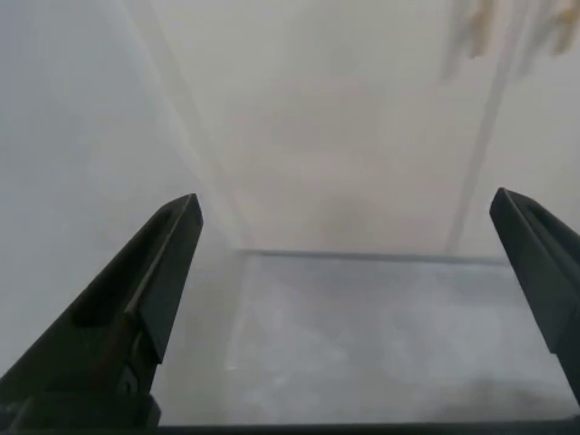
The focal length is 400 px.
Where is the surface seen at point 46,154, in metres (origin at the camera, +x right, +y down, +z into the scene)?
(-0.224, -0.059, 0.381)

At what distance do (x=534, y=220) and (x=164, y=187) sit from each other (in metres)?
0.54

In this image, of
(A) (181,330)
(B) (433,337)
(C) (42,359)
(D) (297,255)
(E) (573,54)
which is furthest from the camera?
(D) (297,255)

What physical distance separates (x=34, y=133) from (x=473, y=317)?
2.612 feet

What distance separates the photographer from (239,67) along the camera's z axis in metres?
0.49

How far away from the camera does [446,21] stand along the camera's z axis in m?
0.39

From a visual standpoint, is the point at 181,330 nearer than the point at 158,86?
No

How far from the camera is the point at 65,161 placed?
403 mm

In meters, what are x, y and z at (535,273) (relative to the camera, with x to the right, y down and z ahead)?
(0.067, 0.015, 0.103)

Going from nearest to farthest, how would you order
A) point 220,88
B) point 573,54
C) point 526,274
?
point 526,274 → point 573,54 → point 220,88

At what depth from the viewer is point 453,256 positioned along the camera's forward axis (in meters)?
0.74

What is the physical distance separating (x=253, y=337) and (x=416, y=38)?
655mm

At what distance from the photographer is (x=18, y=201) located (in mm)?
358

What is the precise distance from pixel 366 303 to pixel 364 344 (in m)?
0.09

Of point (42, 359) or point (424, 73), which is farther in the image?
point (424, 73)

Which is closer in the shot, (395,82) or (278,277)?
(395,82)

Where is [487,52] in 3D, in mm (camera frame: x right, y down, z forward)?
(214, -179, 413)

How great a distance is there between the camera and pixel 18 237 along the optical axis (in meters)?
0.36

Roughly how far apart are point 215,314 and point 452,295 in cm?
49.5

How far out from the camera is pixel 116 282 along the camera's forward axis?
3.65 inches

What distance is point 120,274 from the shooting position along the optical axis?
0.09 meters

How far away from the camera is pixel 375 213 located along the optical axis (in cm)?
66.3

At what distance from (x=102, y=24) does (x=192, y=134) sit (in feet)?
0.64
